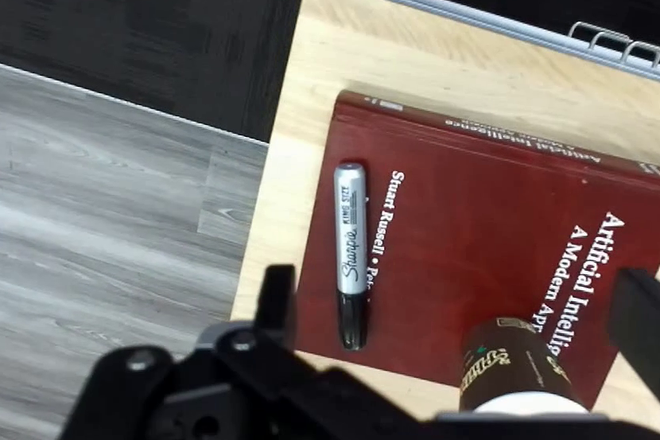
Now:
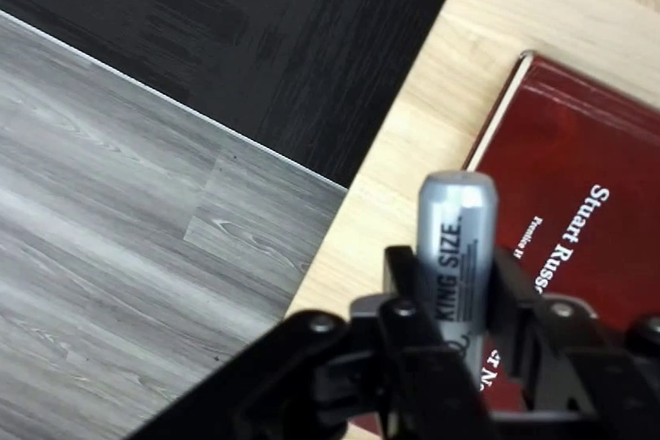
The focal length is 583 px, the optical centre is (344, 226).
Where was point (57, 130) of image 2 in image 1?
[70, 158]
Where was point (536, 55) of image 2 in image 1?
[337, 99]
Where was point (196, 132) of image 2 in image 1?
[188, 137]
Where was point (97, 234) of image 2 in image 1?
[123, 241]
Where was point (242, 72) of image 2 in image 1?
[217, 77]
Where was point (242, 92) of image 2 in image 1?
[220, 94]
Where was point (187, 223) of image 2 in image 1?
[197, 217]
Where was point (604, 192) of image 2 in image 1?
[400, 174]
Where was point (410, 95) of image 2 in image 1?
[280, 129]
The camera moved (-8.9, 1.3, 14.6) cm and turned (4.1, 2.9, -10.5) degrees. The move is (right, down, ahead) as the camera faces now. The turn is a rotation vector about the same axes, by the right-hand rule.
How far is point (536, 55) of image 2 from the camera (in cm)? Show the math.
Same point in image 1: (337, 99)
Lens distortion: small
Without the rotation = (337, 99) rotated by (-4.1, -2.9, 10.5) degrees = (327, 140)
Shift in x = 327 - 536 = -209 px
Pixels from centre = 327 - 344 = -17 px
Depth = (focal length * move right - pixels from centre * move ahead) / shift = (583 * (-8.9) - (-17) * 14.6) / (-209) = (-5188.7 - (-248.2)) / (-209) = -4940.5 / (-209) = 23.6 cm
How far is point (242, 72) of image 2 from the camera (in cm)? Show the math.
Same point in image 1: (217, 77)
Lens distortion: small
Without the rotation = (217, 77) rotated by (-4.1, -2.9, 10.5) degrees = (214, 96)
Shift in x = 214 - 242 = -28 px
Pixels from centre = 214 - 344 = -130 px
Depth = (focal length * move right - pixels from centre * move ahead) / shift = (583 * (-8.9) - (-130) * 14.6) / (-28) = (-5188.7 - (-1898)) / (-28) = -3290.7 / (-28) = 117.5 cm
